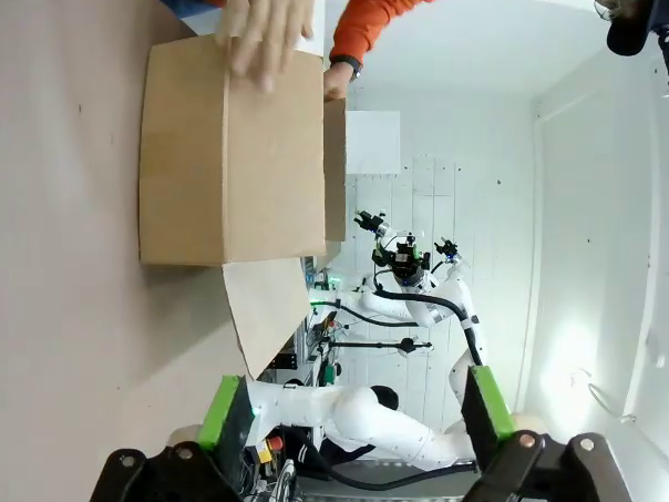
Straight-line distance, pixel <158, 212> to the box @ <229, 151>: ten centimetres.
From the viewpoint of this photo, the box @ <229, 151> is thirty-eight centimetres away.
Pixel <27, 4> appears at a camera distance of twenty centimetres.
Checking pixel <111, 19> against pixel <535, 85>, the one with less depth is pixel <111, 19>.
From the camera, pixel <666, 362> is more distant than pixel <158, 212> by eighty-two centimetres.
